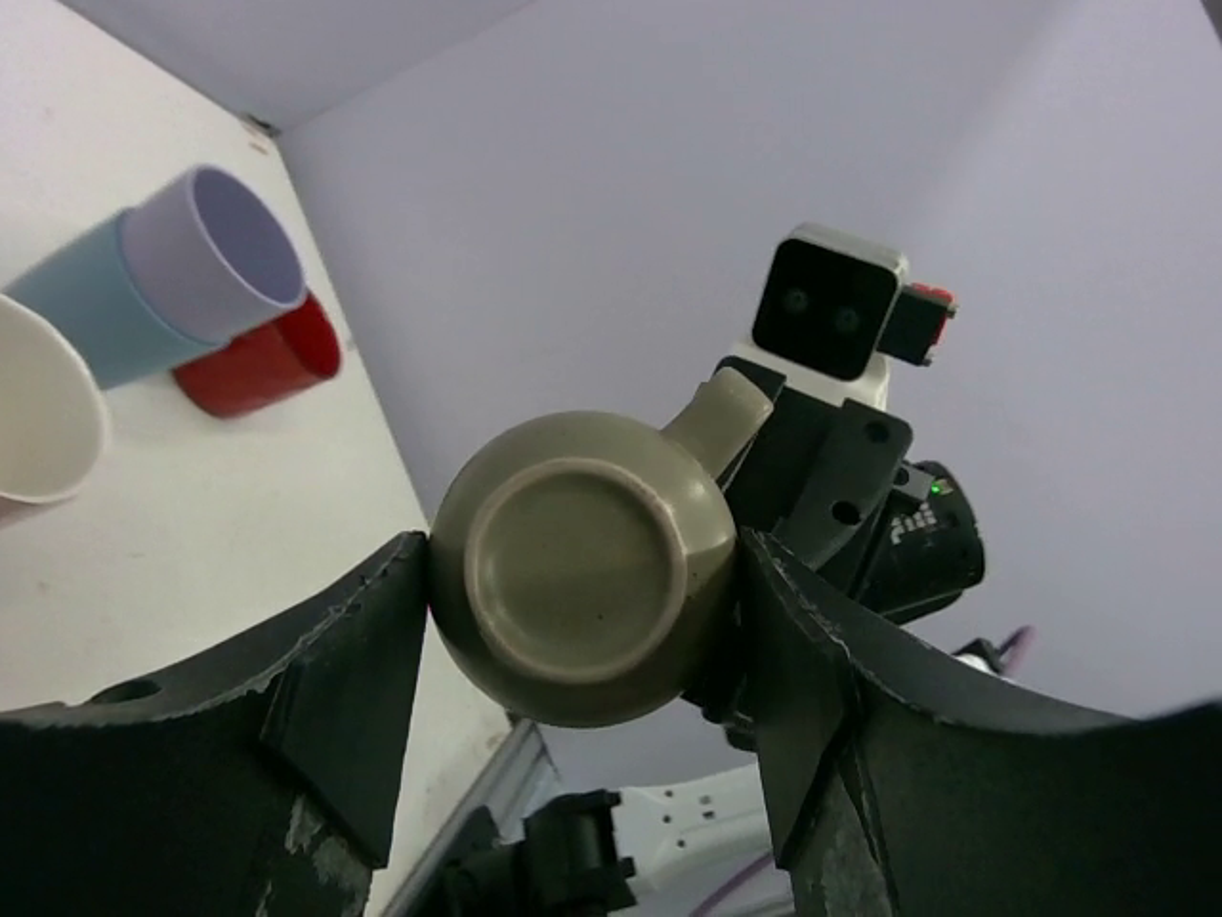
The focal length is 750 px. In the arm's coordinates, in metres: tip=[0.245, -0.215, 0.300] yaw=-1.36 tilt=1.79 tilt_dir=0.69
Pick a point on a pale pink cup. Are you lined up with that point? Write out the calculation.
Pale pink cup: pixel (29, 430)
Spot straight below the gripper: (582, 587)
Error right in the image ~ -0.087 m
Error up in the image ~ 0.142 m
Image right, in the arm's axes = (cos(yaw), sin(yaw)) = (cos(-1.36), sin(-1.36)) = (0.209, -0.978)
Image up, in the arm's axes = (-sin(yaw), cos(yaw)) = (0.978, 0.209)
Move = error right * image right + error up * image up = -0.087 * (0.209, -0.978) + 0.142 * (0.978, 0.209) = (0.121, 0.115) m
Goal = tip + move = (0.245, -0.215) + (0.121, 0.115) = (0.366, -0.100) m
Distance to move = sqrt(0.121**2 + 0.115**2) = 0.167 m
Lined up (within 0.02 m)? 0.167 >= 0.02, so no
